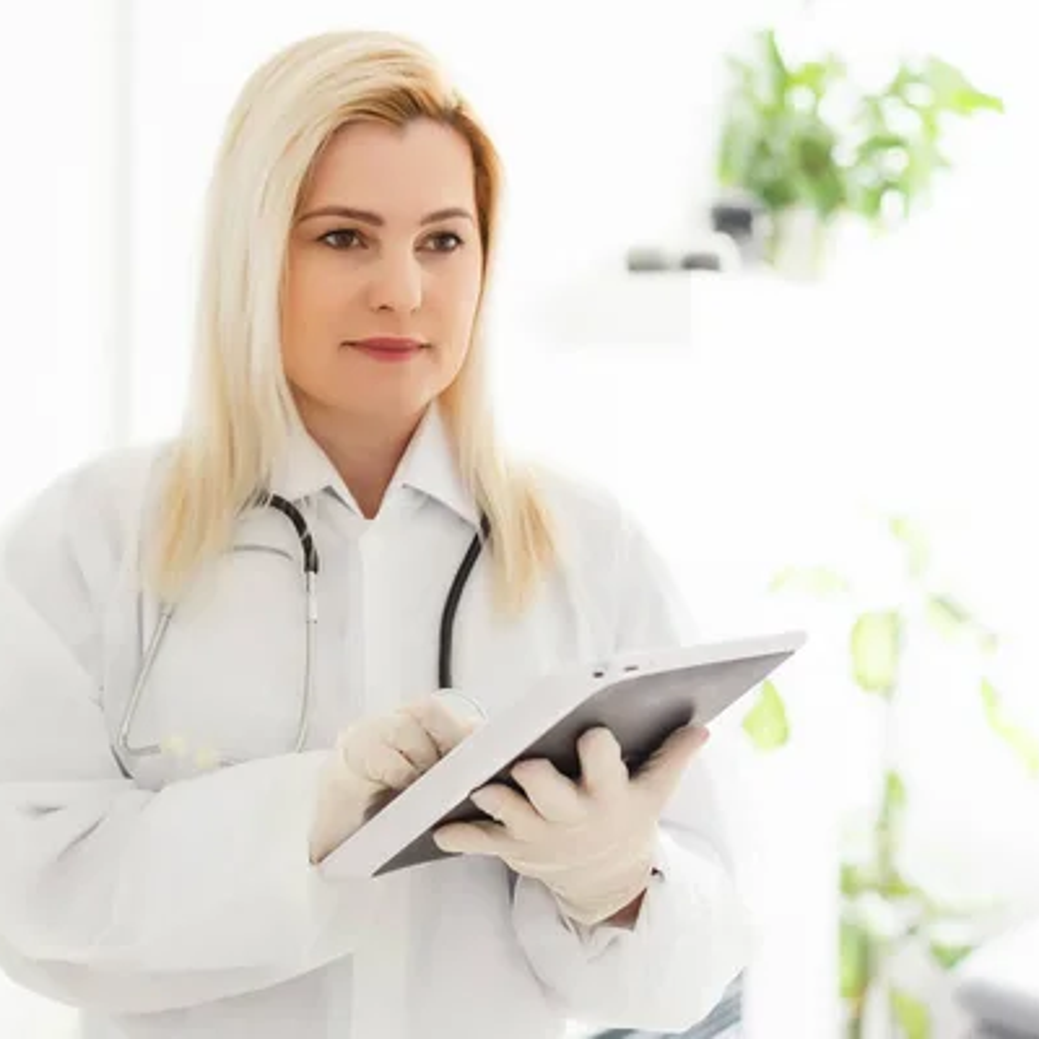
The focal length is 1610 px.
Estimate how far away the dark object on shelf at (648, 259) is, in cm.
234.0
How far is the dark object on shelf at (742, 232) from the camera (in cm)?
273.6
